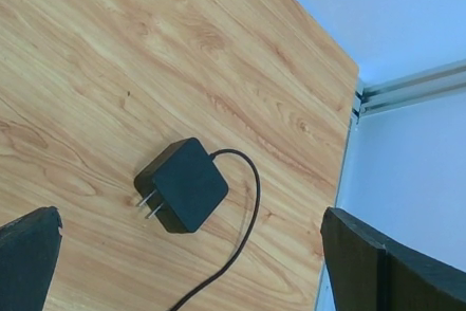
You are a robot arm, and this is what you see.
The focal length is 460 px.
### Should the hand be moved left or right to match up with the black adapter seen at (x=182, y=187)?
Left.

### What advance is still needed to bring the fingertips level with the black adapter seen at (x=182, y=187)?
144 mm.

